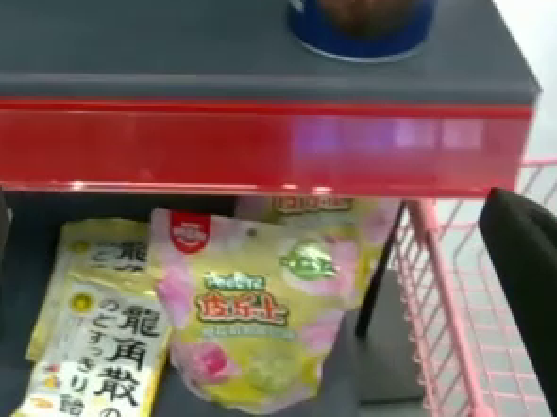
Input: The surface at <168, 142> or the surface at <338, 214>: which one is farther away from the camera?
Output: the surface at <338, 214>
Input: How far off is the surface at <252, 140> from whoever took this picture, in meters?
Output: 0.257 m
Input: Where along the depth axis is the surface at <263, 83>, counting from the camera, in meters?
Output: 0.255 m
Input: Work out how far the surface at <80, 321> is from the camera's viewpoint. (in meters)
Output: 0.608 m
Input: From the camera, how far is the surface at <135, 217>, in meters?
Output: 0.722 m
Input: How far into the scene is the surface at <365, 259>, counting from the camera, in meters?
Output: 0.639 m
